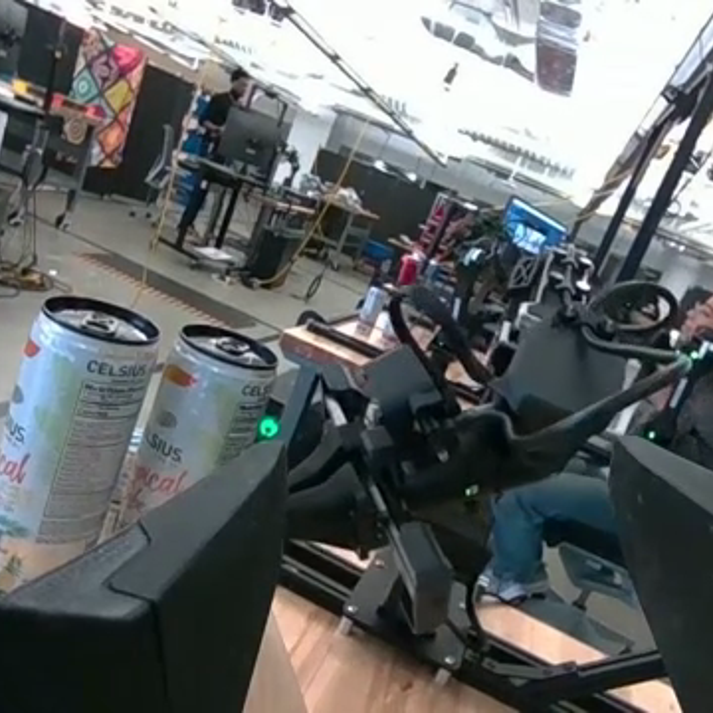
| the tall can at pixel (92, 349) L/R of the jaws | left |
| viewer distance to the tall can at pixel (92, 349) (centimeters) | 28.1 |
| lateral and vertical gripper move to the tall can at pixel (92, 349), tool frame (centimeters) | left 14.1; down 3.6 |
